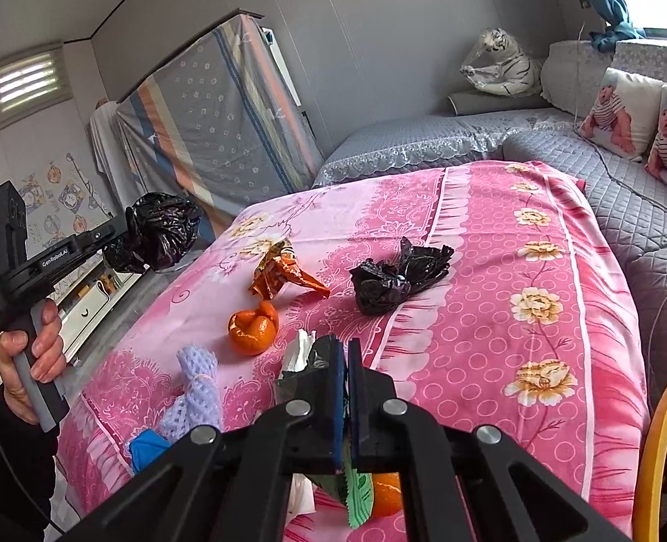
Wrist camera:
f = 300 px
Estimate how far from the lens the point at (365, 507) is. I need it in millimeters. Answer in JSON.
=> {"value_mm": 98}
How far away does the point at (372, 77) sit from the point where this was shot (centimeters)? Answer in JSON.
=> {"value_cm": 195.8}
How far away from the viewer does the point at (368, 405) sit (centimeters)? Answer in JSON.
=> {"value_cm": 8.4}
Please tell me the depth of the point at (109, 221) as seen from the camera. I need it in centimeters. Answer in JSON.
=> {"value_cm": 23.4}
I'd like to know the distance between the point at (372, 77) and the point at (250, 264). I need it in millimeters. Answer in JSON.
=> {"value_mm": 2106}
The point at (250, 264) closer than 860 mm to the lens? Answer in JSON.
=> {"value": true}
